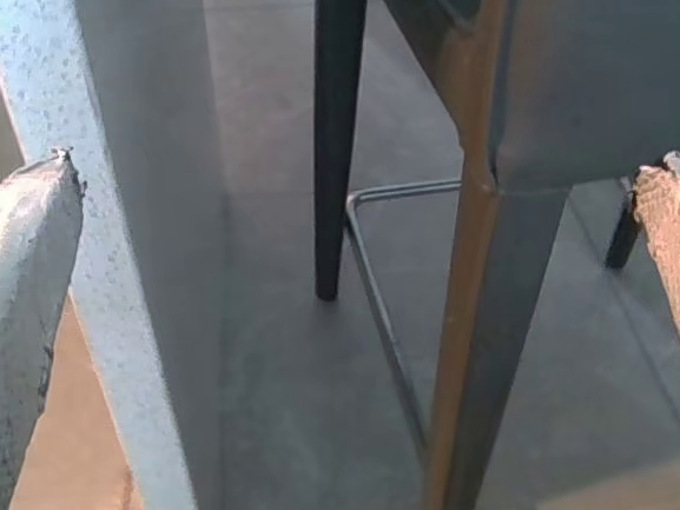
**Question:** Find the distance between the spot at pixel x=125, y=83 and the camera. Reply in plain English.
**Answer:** The spot at pixel x=125, y=83 is at a depth of 37.7 cm.

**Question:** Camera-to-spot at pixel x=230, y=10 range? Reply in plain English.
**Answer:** The distance from the camera to the spot at pixel x=230, y=10 comes out to 150.7 cm.

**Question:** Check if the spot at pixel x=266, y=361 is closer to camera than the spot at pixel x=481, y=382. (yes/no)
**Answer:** no

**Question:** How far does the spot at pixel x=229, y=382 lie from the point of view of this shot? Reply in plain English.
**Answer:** The photo places the spot at pixel x=229, y=382 at a depth of 88.4 cm.

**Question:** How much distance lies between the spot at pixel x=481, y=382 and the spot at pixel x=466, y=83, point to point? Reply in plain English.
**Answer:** Straight-line distance, the spot at pixel x=481, y=382 to the spot at pixel x=466, y=83: 16.8 cm.

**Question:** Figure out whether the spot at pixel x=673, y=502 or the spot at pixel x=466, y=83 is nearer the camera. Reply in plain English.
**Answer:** Between the spot at pixel x=673, y=502 and the spot at pixel x=466, y=83, the nearer to the camera turns out to be the spot at pixel x=466, y=83.

